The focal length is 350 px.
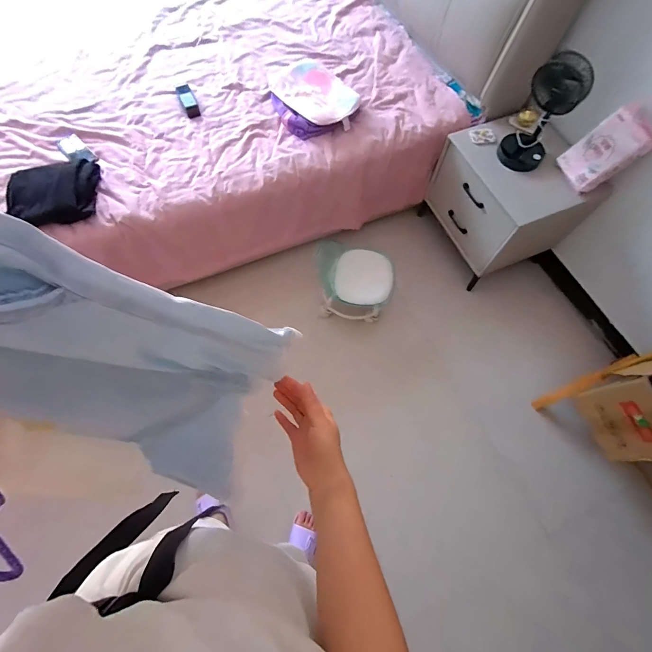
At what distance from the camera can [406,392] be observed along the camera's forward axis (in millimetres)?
1391

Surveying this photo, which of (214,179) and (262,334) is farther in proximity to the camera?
(214,179)

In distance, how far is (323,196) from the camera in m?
1.283

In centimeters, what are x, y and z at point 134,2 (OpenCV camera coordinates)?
(-88.4, -149.5, 159.8)

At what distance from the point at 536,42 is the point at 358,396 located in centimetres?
135.6

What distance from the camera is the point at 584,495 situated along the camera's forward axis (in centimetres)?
149.0

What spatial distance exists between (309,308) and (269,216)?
0.410m

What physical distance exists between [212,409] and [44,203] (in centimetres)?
111.8

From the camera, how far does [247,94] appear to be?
1.362 metres

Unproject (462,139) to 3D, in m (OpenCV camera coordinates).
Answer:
(0.500, -0.686, 1.268)

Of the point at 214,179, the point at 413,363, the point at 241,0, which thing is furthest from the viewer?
the point at 241,0

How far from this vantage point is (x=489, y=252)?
4.323ft

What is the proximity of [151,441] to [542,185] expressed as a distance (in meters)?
1.403

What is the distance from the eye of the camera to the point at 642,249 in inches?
49.48

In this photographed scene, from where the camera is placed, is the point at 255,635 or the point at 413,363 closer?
the point at 255,635

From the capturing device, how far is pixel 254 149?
1258 millimetres

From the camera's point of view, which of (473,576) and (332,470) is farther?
(473,576)

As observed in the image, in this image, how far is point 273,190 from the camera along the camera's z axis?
1214 millimetres

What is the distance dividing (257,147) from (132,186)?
17.86 inches

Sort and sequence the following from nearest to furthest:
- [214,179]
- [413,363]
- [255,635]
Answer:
[255,635], [214,179], [413,363]

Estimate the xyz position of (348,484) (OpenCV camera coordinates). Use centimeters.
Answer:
(2.6, 18.5, 40.4)

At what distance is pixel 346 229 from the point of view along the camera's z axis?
1507 millimetres

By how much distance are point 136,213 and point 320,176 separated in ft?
2.054
